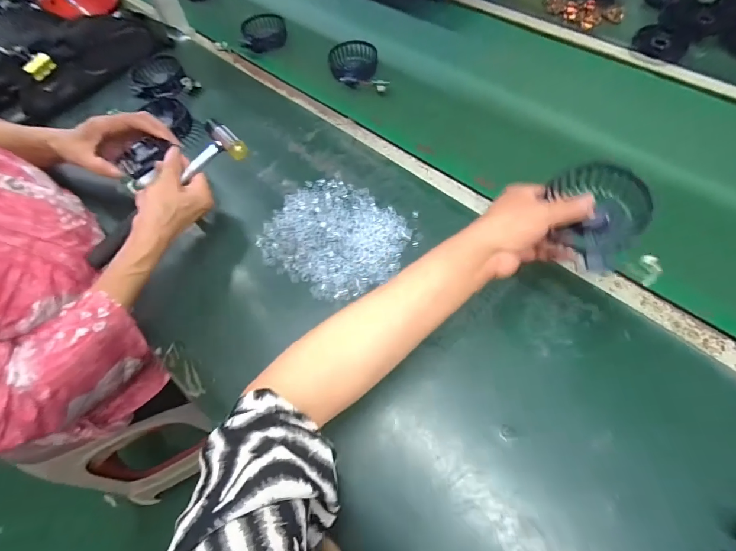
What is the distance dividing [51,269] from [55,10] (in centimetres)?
70.6

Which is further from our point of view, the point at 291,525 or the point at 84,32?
the point at 84,32

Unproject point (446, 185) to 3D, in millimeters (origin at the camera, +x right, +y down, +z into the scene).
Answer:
(114, -130, 529)

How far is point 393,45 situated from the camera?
2.632 feet

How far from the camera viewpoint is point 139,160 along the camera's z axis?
467 mm

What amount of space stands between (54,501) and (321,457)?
121.7 cm

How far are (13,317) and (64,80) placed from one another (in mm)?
501

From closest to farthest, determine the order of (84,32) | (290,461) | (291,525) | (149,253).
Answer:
(291,525), (290,461), (149,253), (84,32)

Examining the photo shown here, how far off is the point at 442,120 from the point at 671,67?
41.1 cm

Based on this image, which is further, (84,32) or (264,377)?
(84,32)

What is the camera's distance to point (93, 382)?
391 millimetres

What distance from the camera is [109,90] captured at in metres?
0.66

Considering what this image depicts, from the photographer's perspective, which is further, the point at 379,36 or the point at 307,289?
the point at 379,36

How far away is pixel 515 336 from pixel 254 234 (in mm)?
360

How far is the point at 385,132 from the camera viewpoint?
23.31 inches

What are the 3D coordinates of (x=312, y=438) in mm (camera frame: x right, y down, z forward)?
(-41, 119, 267)

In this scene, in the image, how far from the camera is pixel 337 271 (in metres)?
0.46

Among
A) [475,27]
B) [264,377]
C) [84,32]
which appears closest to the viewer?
[264,377]

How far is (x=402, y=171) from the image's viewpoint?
0.54 m

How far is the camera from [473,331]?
1.400ft

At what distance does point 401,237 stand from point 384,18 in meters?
0.63

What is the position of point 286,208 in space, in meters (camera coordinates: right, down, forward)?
(-0.115, -0.095, 0.516)

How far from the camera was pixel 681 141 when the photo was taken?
69.0 cm
